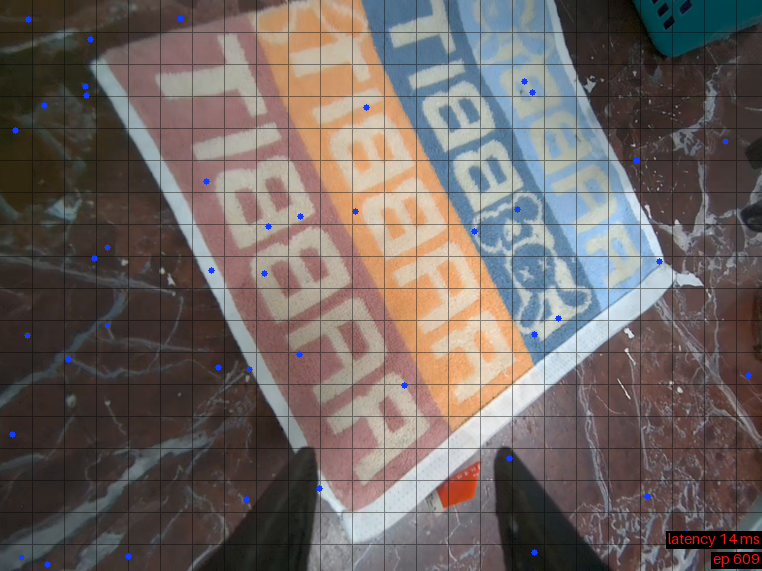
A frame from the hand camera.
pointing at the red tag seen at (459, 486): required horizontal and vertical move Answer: right by 2.9 centimeters, down by 8.2 centimeters
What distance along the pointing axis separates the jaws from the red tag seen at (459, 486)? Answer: 4.7 centimeters
